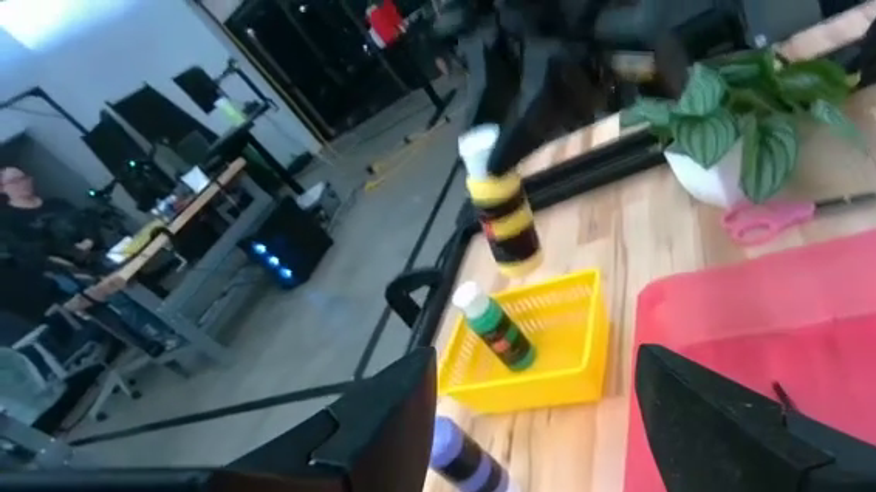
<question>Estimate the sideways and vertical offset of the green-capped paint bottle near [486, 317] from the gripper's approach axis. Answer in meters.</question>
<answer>It's 0.022 meters to the left and 0.127 meters down.</answer>
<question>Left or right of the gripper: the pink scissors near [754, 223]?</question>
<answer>Should be right.</answer>
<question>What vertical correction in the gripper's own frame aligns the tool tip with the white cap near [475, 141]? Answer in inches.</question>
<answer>The up/down offset of the white cap near [475, 141] from the tool axis, in the gripper's frame, is 1.3 inches up.</answer>
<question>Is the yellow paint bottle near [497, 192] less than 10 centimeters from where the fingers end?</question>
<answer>no</answer>
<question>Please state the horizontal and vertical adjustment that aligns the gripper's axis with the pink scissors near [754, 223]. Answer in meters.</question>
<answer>The alignment correction needed for the pink scissors near [754, 223] in gripper coordinates is 0.222 meters to the right and 0.048 meters down.</answer>
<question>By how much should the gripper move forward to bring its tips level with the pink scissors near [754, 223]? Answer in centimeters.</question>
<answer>Roughly 34.9 centimeters.</answer>
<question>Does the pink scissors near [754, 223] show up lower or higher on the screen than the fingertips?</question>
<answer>The pink scissors near [754, 223] is higher in the image.</answer>
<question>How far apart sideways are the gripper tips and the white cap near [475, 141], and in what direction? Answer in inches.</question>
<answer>1.0 inches to the left, approximately.</answer>
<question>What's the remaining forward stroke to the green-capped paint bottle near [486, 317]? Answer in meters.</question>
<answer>0.315 meters from the fingertips.</answer>
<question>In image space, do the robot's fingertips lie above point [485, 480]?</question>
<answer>Yes.</answer>
